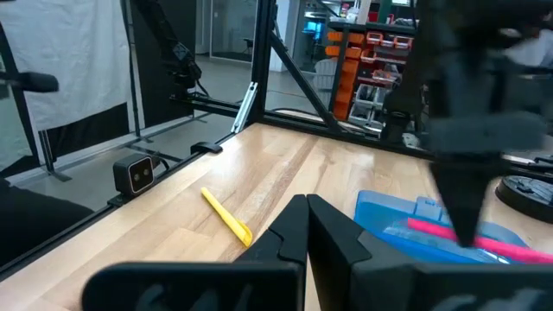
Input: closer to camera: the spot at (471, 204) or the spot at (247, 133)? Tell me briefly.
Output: The nearer one is the spot at (471, 204).
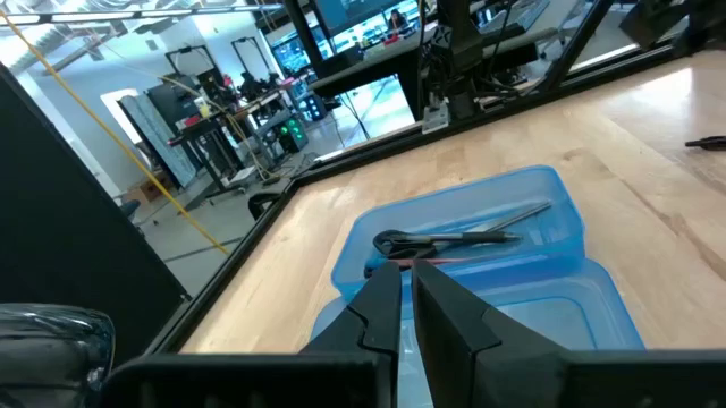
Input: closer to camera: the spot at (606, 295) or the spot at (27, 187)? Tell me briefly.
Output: The nearer one is the spot at (606, 295).
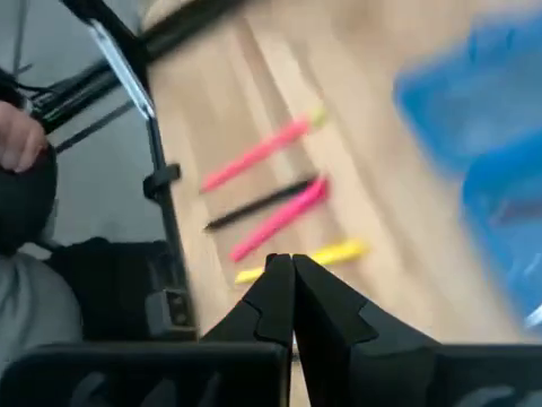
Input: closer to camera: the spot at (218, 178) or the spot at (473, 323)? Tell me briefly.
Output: The nearer one is the spot at (473, 323).
